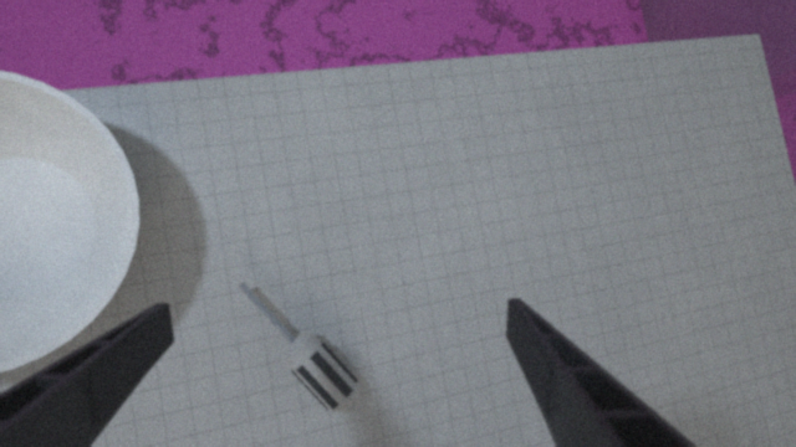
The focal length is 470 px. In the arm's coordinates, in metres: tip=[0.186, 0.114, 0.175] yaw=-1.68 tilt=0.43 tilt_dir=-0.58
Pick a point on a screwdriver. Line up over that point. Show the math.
Screwdriver: pixel (314, 364)
Spot straight below the gripper: (319, 299)
Offset right in the picture ≈ -0.004 m
Offset up in the picture ≈ -0.030 m
Picture right, in the arm's axes = (cos(yaw), sin(yaw)) = (cos(-1.68), sin(-1.68)) = (-0.109, -0.994)
Picture up, in the arm's axes = (-sin(yaw), cos(yaw)) = (0.994, -0.109)
Move = offset right · picture right + offset up · picture up = -0.004 · (-0.109, -0.994) + (-0.030) · (0.994, -0.109) = (-0.029, 0.007) m
Target = tip + move = (0.186, 0.114) + (-0.029, 0.007) = (0.157, 0.121) m
Length of the move = √((-0.029)² + 0.007²) = 0.030 m
Lined up already (within 0.02 m)? 0.030 ≥ 0.02, so no
